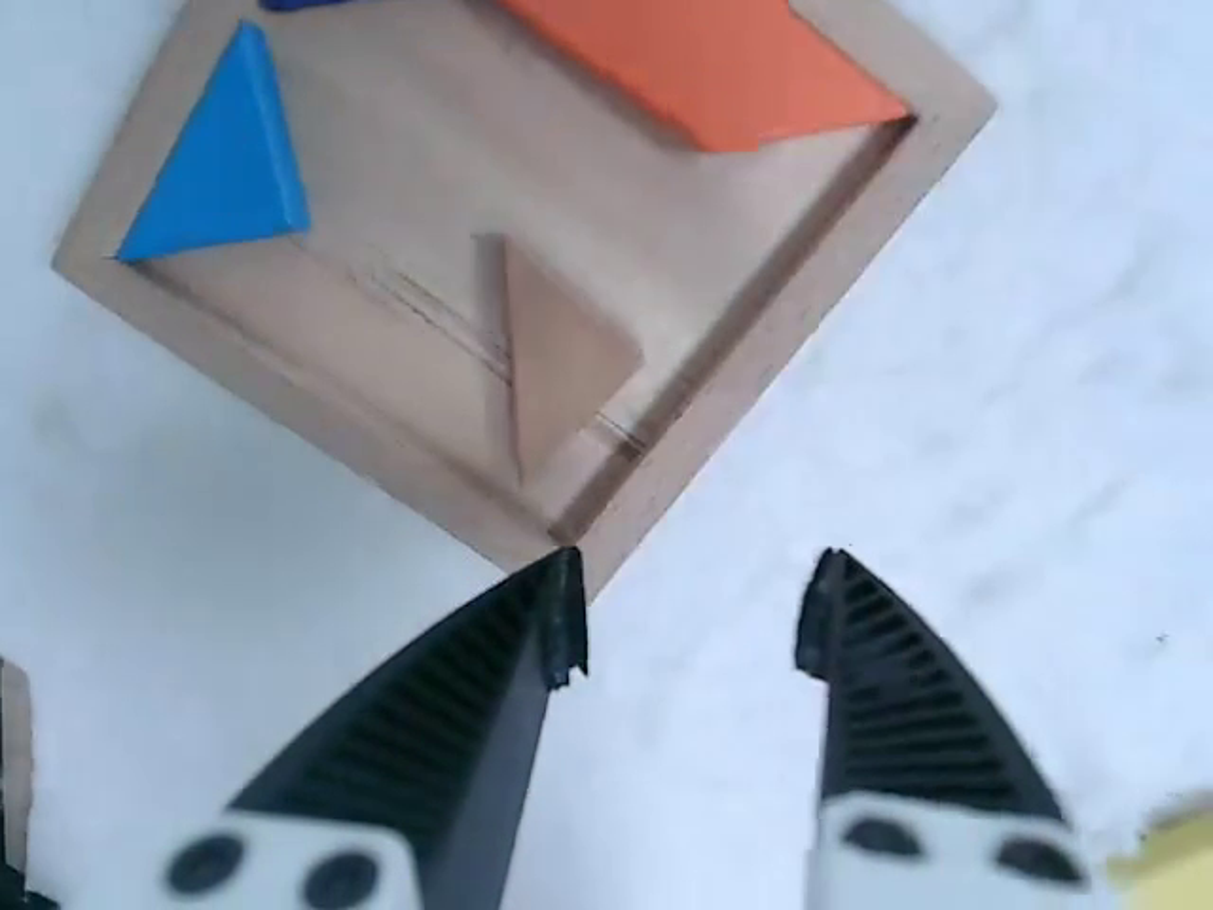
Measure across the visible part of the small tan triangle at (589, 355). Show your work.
Real size ≈ 2.7 cm
Endpoints: (511, 360), (642, 353)
Apparent size = √((642 − 511)² + (360 − 353)²) = 131 px
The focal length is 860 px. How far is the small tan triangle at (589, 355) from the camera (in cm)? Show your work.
Depth = focal length × real size ÷ apparent size = 860 × 2.7 ÷ 131 = 17.7 cm
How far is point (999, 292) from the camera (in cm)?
17.2
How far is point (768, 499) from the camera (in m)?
0.185
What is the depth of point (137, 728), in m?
0.201
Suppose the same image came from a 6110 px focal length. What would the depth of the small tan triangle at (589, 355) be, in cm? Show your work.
Depth = focal length × real size ÷ apparent size = 6110 × 2.7 ÷ 131 = 125.9 cm
